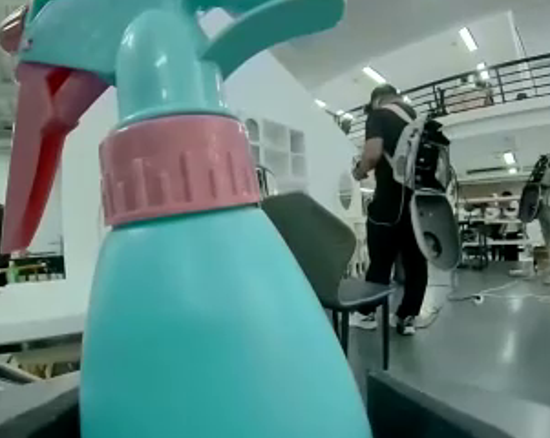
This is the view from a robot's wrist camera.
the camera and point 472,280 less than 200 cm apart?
No.
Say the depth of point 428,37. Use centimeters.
About 507 cm.
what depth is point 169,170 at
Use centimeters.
About 6 cm.
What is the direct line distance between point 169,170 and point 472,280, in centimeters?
About 387 cm.
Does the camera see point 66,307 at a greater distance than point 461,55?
No.
